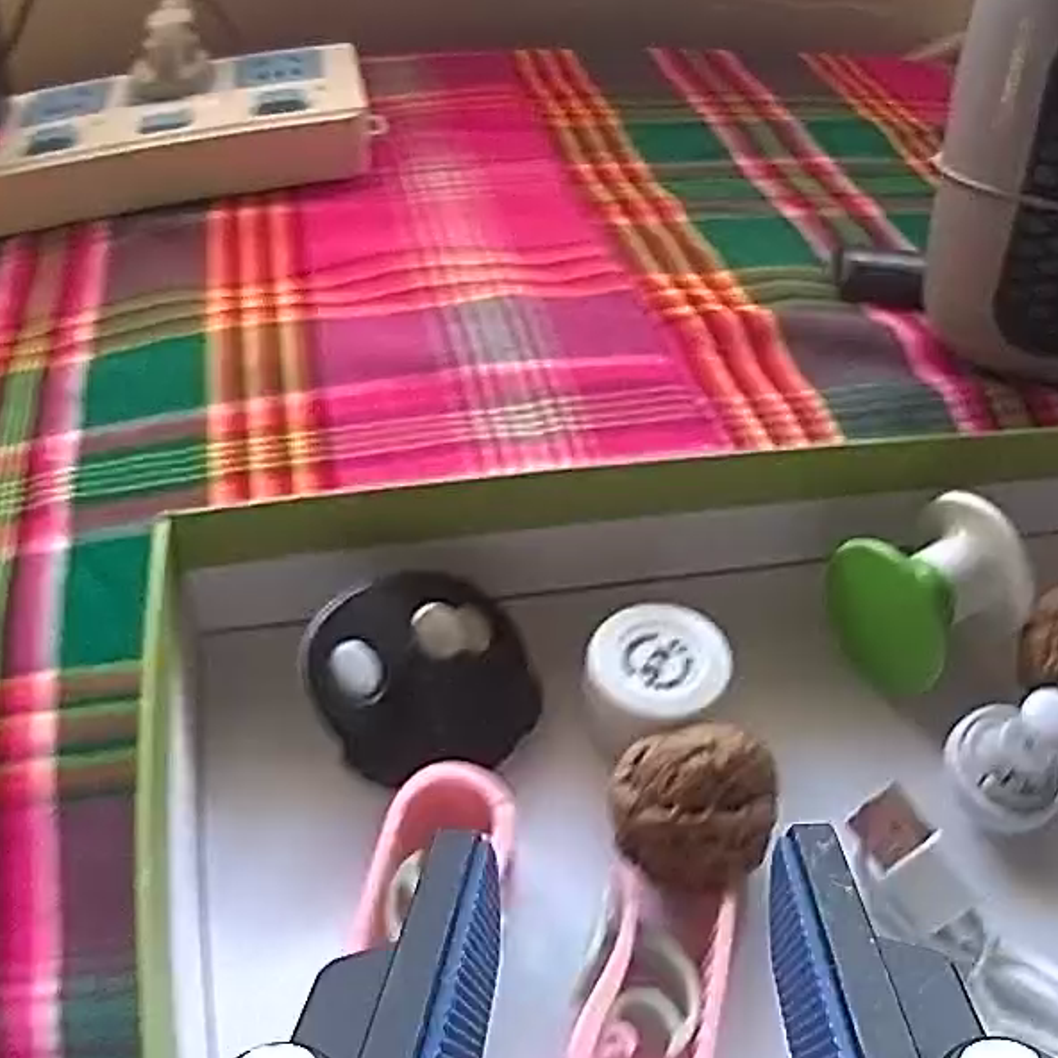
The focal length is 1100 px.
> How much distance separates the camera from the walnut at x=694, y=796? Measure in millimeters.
It's 175 mm away.
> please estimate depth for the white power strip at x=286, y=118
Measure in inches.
Roughly 13.2 in.
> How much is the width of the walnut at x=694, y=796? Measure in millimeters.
About 28 mm across.
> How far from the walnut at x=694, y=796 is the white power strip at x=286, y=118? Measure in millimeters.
I'd say 279 mm.
